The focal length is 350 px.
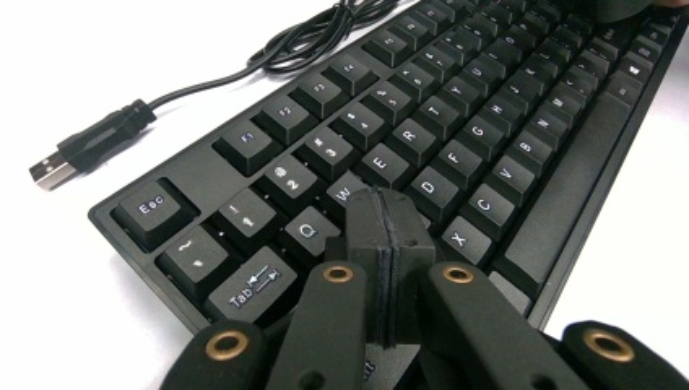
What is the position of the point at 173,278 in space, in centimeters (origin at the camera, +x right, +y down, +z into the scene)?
(-4.9, 2.4, 10.1)

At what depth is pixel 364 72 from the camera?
0.496ft

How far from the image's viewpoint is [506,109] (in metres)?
0.15

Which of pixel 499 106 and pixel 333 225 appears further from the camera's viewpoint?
pixel 499 106

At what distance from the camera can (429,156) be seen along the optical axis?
0.452ft

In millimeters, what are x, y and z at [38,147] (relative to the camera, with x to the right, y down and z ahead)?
(-119, -19, 136)

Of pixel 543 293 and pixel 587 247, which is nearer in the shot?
pixel 543 293

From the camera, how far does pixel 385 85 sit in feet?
0.49

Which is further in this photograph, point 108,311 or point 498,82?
point 498,82

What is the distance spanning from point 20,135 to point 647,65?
0.30 meters

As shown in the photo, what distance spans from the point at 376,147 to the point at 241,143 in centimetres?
4.8

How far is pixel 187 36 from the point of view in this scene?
0.598 ft

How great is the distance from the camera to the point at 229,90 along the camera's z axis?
166 mm

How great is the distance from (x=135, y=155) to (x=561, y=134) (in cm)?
17.8

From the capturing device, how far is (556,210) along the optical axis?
0.13 m

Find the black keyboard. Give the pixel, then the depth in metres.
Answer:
(454, 122), 0.145 metres

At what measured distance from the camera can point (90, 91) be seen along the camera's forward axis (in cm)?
15.4

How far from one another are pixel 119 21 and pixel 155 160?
0.10 metres
